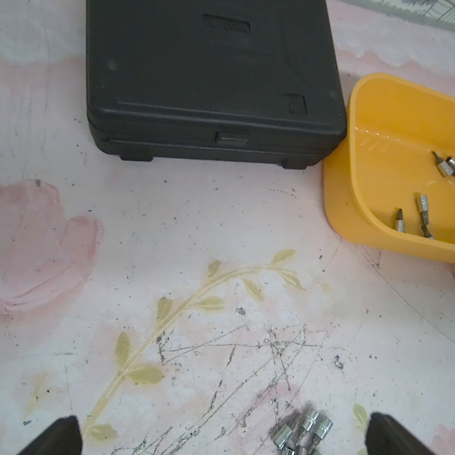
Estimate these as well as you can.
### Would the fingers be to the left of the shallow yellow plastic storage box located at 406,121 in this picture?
yes

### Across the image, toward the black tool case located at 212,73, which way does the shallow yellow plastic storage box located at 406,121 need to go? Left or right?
left

